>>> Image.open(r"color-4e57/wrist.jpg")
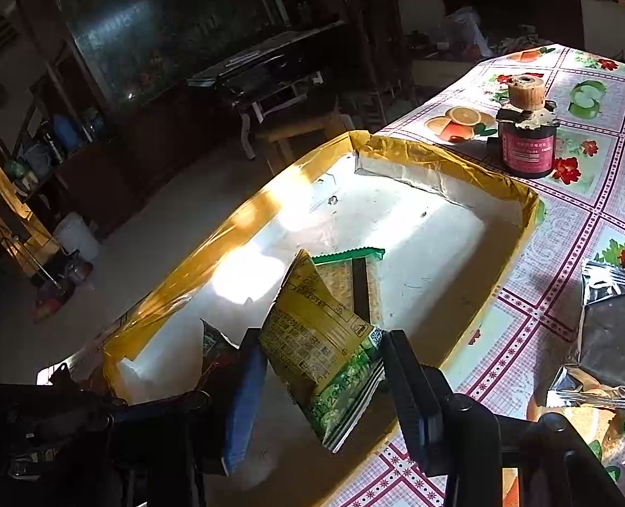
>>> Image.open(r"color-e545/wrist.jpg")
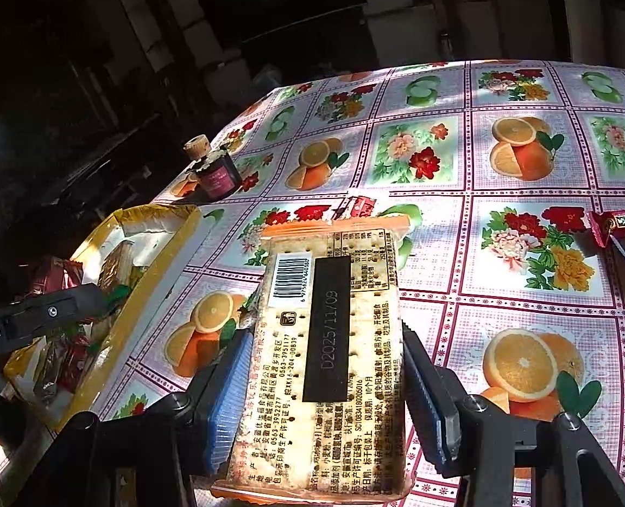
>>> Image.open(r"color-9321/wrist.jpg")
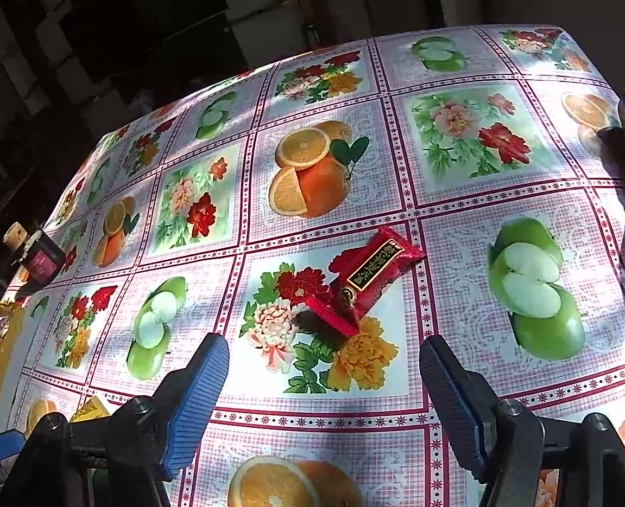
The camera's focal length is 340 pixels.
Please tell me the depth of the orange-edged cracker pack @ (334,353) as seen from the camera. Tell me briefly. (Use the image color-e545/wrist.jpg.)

Approximately 109 millimeters.

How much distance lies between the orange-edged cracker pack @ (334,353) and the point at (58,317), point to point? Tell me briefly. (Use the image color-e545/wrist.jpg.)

~141 millimeters

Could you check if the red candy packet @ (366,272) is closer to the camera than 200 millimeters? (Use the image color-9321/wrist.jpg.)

yes

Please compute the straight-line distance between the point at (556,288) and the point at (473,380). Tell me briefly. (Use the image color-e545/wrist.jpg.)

90 millimeters

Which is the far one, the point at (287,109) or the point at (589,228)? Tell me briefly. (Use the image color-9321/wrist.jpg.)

Probably the point at (287,109).

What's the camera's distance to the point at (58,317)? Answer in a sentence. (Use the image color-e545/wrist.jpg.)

The depth is 134 millimeters.

